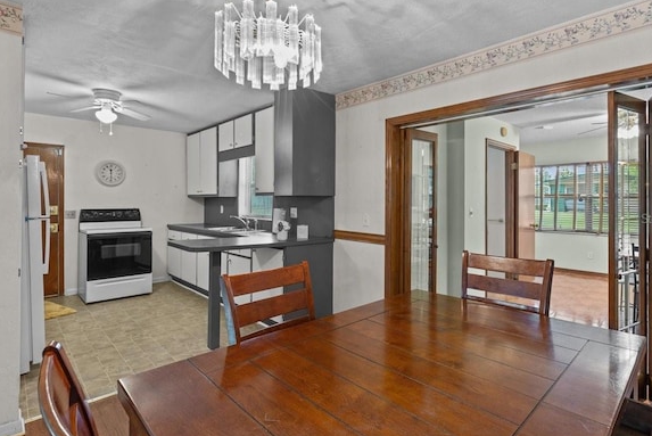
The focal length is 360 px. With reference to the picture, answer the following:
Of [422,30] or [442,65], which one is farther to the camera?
[442,65]

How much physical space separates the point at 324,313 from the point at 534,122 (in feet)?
11.8

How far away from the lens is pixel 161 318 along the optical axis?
3.93m

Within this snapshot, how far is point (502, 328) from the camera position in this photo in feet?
4.62

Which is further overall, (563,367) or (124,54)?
(124,54)

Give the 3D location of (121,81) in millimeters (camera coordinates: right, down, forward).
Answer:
(-1780, -1188, 3204)

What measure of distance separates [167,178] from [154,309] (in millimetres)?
2210

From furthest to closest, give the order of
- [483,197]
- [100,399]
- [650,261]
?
1. [483,197]
2. [100,399]
3. [650,261]

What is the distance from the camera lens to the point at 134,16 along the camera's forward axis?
6.84 feet

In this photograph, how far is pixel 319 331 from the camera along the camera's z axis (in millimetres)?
1363

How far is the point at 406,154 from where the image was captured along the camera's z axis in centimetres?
317

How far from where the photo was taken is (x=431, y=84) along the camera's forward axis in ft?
9.12

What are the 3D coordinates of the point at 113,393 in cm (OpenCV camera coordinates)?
(-139, 115, 241)

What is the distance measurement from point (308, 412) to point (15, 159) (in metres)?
2.13

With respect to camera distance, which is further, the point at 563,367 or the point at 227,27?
the point at 227,27

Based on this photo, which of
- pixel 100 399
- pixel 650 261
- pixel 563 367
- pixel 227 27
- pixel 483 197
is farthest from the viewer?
pixel 483 197

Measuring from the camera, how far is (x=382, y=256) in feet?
10.4

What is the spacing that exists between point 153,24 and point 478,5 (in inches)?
72.6

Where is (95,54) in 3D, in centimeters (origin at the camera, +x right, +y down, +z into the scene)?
(-165, -117, 264)

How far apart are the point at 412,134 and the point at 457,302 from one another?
1.86 m

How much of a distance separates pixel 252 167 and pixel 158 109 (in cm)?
129

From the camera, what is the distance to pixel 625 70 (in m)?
1.88

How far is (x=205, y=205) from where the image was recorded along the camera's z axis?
603cm
